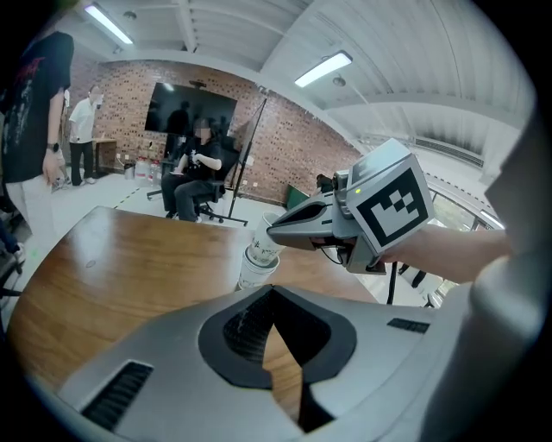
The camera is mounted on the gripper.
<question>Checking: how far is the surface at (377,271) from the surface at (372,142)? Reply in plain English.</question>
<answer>Around 437.6cm, point to point.</answer>
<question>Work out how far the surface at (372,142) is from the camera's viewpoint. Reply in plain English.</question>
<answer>Maybe 285.3cm.</answer>
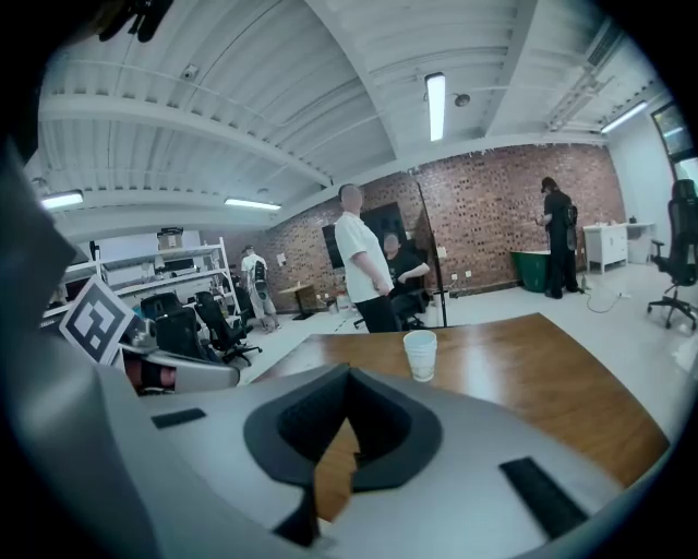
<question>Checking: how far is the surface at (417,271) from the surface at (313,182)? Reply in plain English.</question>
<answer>Around 301.7cm, point to point.</answer>
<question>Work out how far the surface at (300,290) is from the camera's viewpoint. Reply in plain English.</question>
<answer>Maybe 403.7cm.</answer>
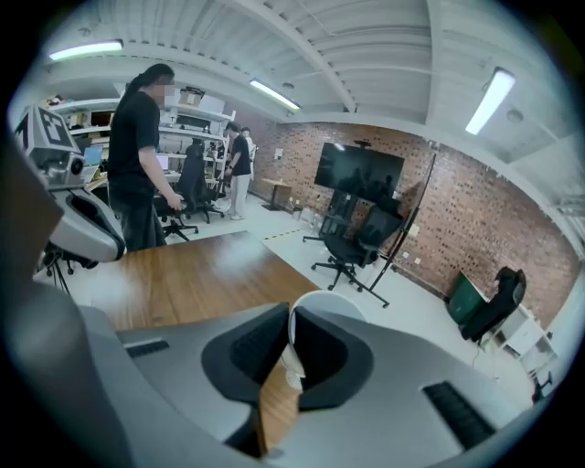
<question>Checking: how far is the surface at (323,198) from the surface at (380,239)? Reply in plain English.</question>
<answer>Around 150.8cm, point to point.</answer>
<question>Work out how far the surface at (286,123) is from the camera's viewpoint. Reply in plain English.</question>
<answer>Maybe 333.3cm.</answer>
